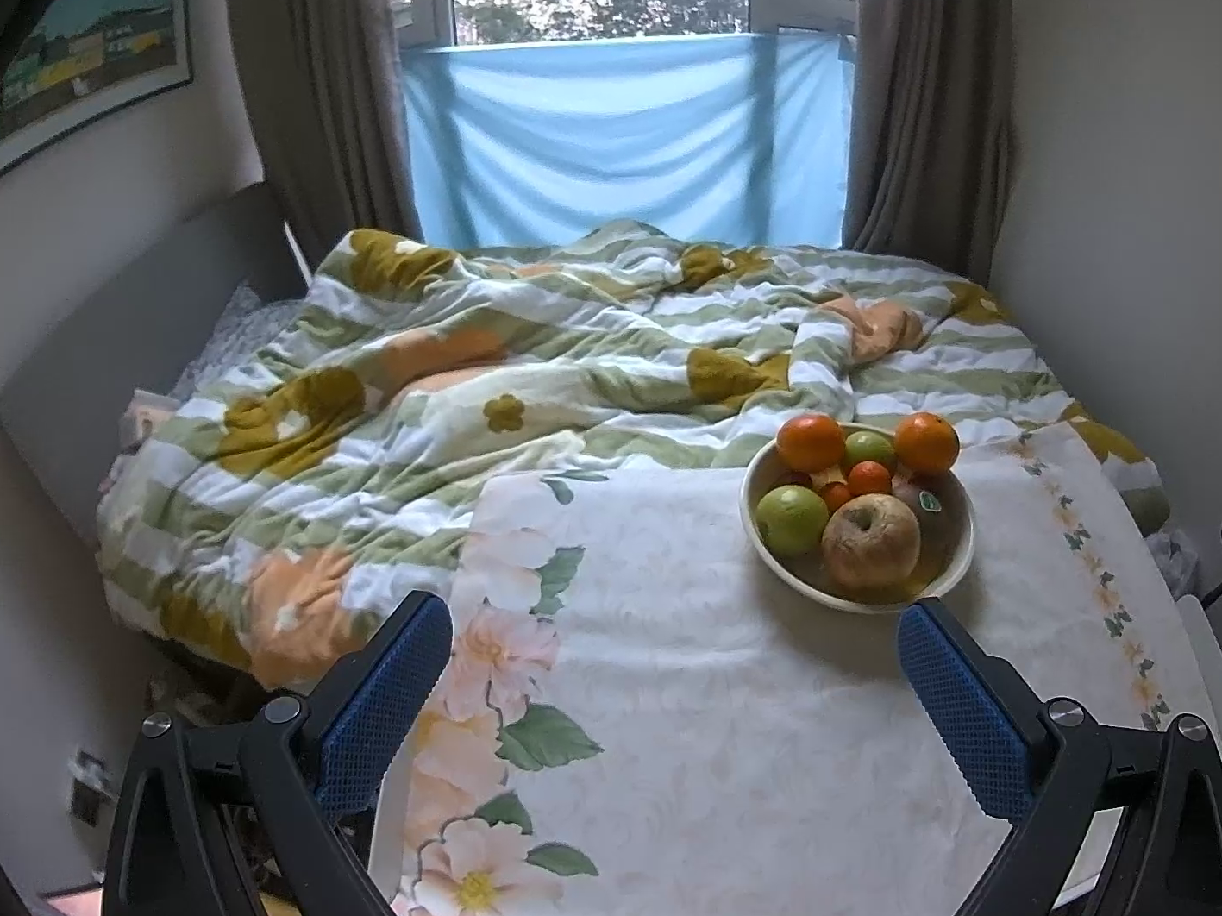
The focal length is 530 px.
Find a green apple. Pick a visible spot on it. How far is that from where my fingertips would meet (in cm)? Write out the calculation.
Where the fingertips would meet: at (677, 584), depth ~ 13.1 cm
Green apple: at (792, 516), depth ~ 37.7 cm
Forward = object depth - fingertip depth = 37.7 - 13.1 = 24.6 cm
Right of the fingertips ~ 8.2 cm
Down from the fingertips ~ 1.6 cm
Distance = sqrt(forward**2 + right**2 + down**2) = sqrt(24.6**2 + 8.2**2 + 1.6**2) = 26.0 cm
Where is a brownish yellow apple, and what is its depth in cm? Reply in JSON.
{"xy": [871, 542], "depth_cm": 33.5}
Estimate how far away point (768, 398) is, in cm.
77.2
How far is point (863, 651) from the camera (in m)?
0.35
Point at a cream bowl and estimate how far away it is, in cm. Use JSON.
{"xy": [955, 567], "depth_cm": 36.2}
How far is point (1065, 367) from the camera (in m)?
1.02
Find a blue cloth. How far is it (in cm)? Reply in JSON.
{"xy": [629, 152], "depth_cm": 136.3}
